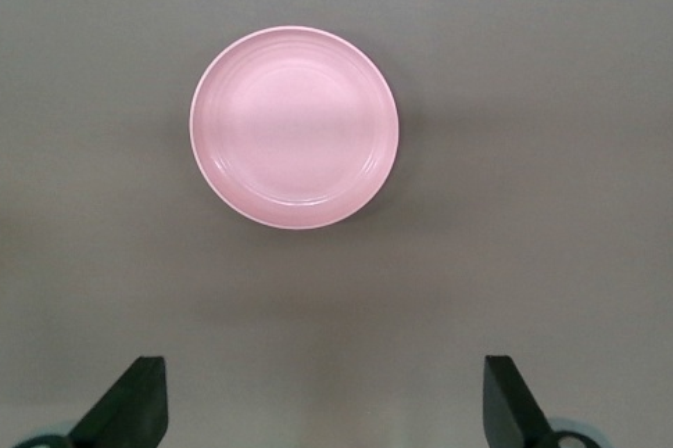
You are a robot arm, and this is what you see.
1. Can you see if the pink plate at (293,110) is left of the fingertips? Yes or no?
yes
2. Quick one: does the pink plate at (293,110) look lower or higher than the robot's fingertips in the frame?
In the frame, the pink plate at (293,110) appears higher than the robot's fingertips.
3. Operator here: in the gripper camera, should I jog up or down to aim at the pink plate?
In the picture, up.
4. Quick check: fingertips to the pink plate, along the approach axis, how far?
I'd say 14.8 inches.
